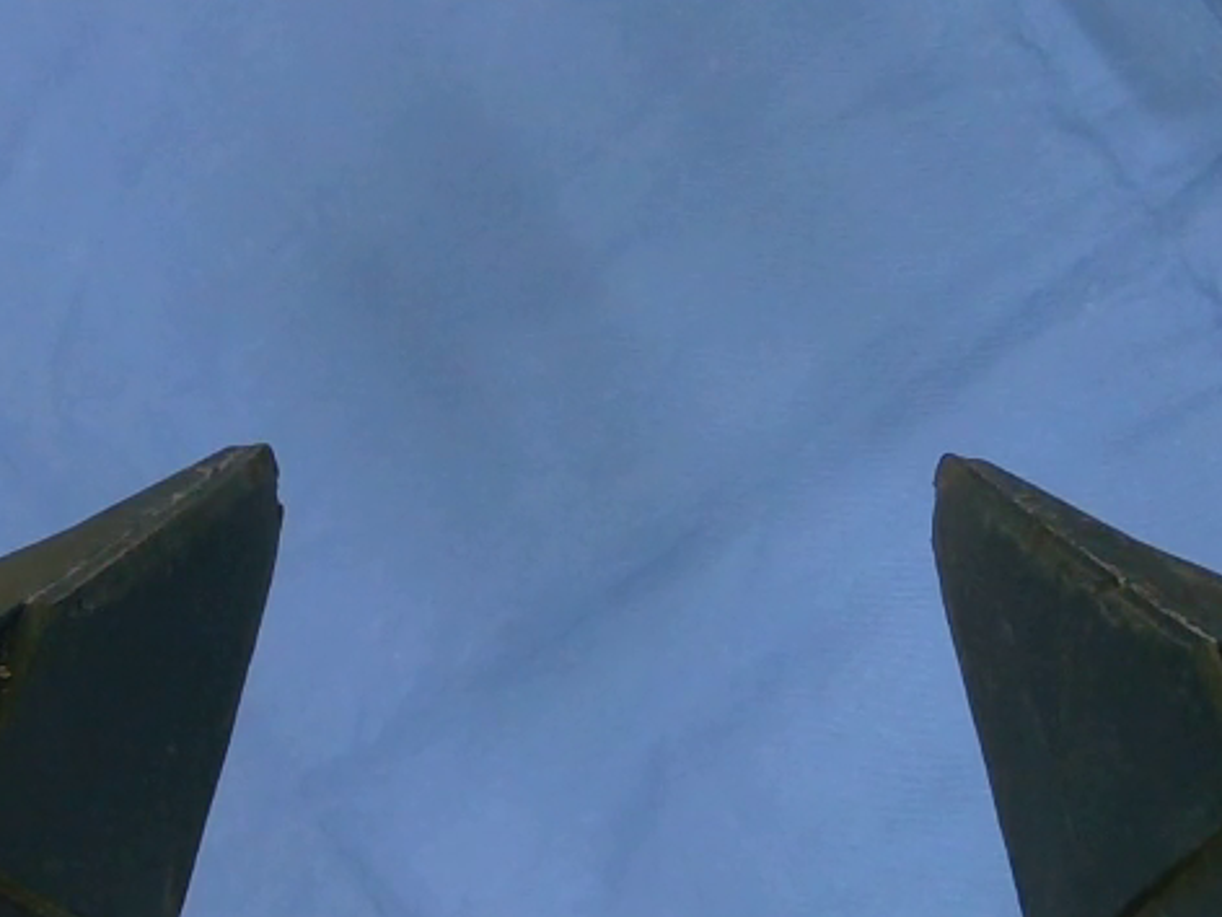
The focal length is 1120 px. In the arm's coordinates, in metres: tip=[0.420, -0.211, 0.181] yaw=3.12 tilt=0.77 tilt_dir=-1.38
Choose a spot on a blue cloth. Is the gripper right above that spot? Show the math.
Blue cloth: pixel (594, 120)
Where the gripper would land: (729, 336)
Error right in the picture ≈ -0.036 m
Error up in the picture ≈ 0.057 m
Picture right, in the arm's axes = (cos(yaw), sin(yaw)) = (cos(3.12), sin(3.12)) = (-1.000, 0.022)
Picture up, in the arm's axes = (-sin(yaw), cos(yaw)) = (-0.022, -1.000)
Move = error right × picture right + error up × picture up = -0.036 × (-1.000, 0.022) + 0.057 × (-0.022, -1.000) = (0.035, -0.058) m
Target = tip + move = (0.420, -0.211) + (0.035, -0.058) = (0.455, -0.269) m
Length of the move = √(0.035² + (-0.058)²) = 0.068 m
Lined up (within 0.02 m)? 0.068 ≥ 0.02, so no
